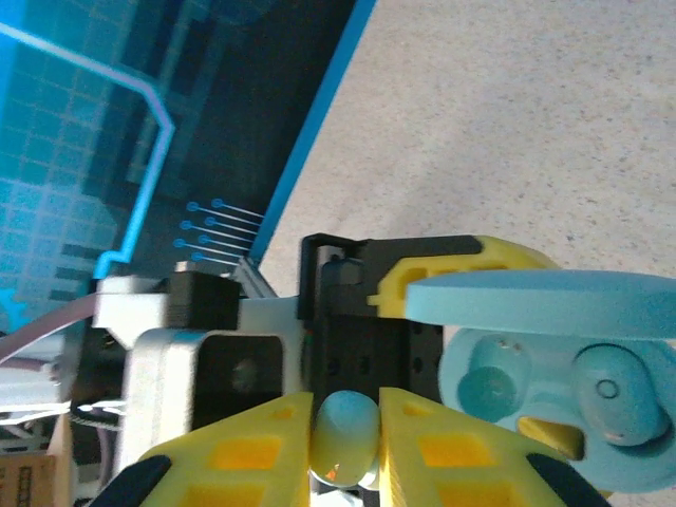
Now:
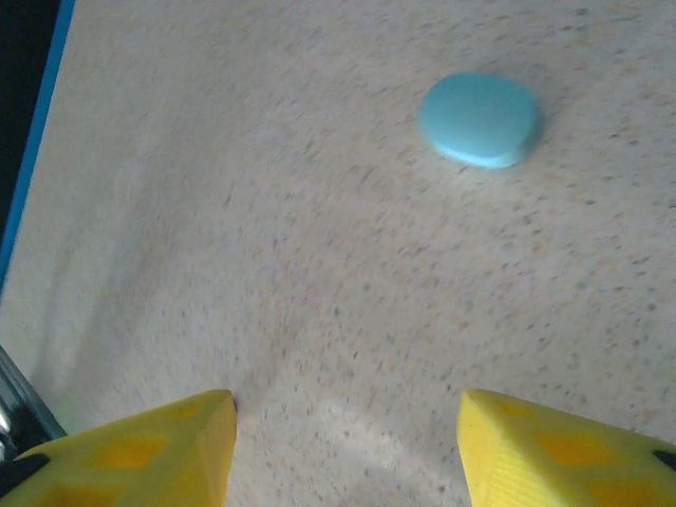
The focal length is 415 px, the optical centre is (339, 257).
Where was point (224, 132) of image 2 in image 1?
[524, 138]
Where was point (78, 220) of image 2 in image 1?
[355, 193]
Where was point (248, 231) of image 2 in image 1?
[541, 225]
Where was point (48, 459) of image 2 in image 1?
on the gripper
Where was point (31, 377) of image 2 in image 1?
hidden
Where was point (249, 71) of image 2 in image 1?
[560, 88]
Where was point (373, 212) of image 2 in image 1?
out of view
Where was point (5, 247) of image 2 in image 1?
[274, 205]
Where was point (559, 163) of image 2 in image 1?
out of view
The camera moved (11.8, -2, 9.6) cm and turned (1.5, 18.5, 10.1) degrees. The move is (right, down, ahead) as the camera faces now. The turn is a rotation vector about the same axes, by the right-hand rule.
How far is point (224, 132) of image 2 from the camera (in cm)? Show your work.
In image 1: (524, 138)
Lens distortion: small
Corrected for the turn = (524, 138) rotated by (-1.5, -18.5, -10.1) degrees = (359, 141)
Shift in x = 359 - 224 = 135 px
Pixels from centre = 359 - 339 = 20 px
Depth = (focal length × move right - pixels from centre × move ahead) / shift = (415 × 11.8 - 20 × 9.6) / 135 = (4897 - 192) / 135 = 4705 / 135 = 34.9 cm
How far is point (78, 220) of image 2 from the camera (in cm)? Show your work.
In image 1: (355, 193)
Lens distortion: small
Corrected for the turn = (355, 193) rotated by (-1.5, -18.5, -10.1) degrees = (207, 212)
Shift in x = 207 - 78 = 129 px
Pixels from centre = 207 - 339 = -132 px
Depth = (focal length × move right - pixels from centre × move ahead) / shift = (415 × 11.8 - (-132) × 9.6) / 129 = (4897 - (-1267.2)) / 129 = 6164.2 / 129 = 47.8 cm
